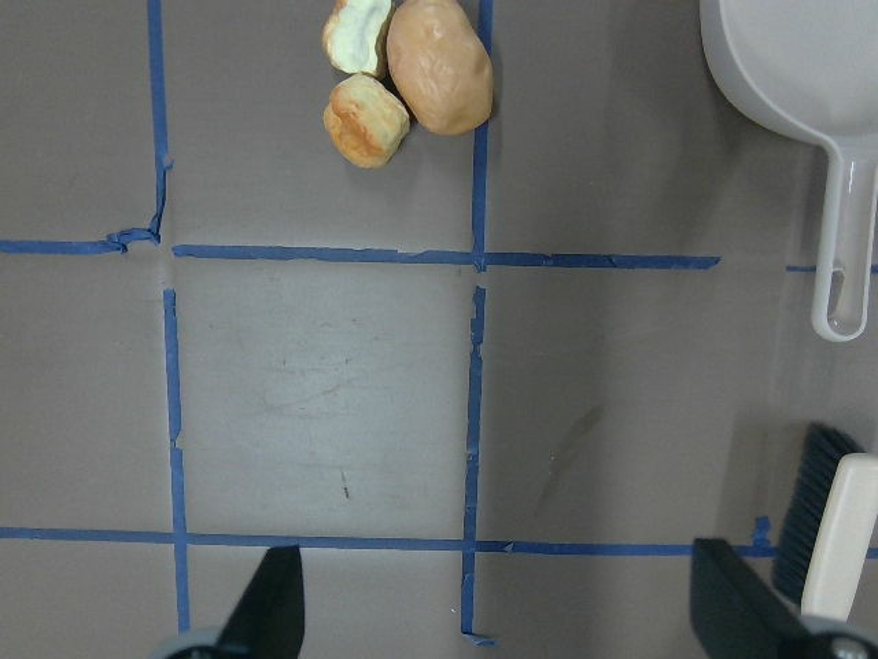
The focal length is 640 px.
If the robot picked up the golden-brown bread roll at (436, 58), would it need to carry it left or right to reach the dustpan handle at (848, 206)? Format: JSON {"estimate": "right"}
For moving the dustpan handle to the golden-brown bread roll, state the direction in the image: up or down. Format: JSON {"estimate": "up"}
